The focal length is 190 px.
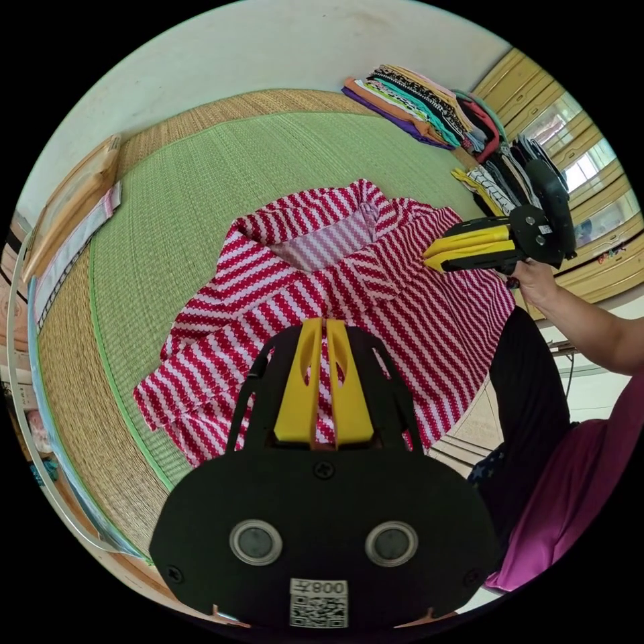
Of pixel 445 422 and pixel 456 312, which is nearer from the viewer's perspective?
pixel 445 422

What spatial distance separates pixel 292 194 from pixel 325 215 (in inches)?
3.46

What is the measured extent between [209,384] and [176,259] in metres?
0.219

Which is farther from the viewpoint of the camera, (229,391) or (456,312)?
(456,312)

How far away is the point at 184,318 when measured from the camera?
0.229 m

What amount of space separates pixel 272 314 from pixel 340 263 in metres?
0.131

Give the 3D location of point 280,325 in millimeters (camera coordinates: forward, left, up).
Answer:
(260, 60, 3)

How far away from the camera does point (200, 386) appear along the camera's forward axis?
0.219 metres

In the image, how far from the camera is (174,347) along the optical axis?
0.714 ft

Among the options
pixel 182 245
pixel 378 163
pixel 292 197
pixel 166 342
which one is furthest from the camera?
pixel 378 163

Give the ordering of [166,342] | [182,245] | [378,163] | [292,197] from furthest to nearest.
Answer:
[378,163]
[292,197]
[182,245]
[166,342]

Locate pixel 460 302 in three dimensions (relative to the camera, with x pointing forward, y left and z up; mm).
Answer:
(344, -298, 54)

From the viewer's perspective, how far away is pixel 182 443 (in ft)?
0.645

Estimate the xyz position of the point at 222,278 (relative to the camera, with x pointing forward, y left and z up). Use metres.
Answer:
(0.257, 0.154, 0.074)

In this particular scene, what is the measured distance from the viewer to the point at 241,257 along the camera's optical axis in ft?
0.833

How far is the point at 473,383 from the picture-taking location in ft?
0.902

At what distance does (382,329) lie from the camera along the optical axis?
282 millimetres

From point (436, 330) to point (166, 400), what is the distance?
17.58 inches

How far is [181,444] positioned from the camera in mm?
196

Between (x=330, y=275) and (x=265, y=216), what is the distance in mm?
144

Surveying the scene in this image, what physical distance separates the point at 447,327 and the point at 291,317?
0.276 m

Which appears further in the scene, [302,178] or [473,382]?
[302,178]

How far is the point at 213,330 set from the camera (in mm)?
245
